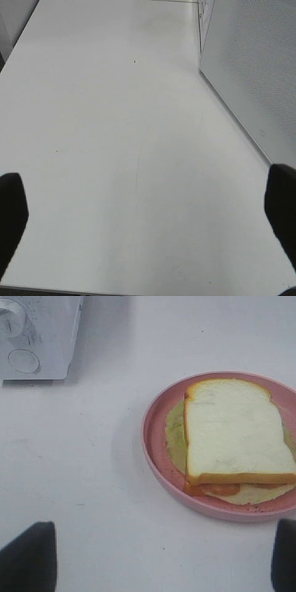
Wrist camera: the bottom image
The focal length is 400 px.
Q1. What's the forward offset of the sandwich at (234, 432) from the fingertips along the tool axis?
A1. About 11.2 in.

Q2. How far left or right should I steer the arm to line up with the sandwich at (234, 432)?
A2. 3.0 in right.

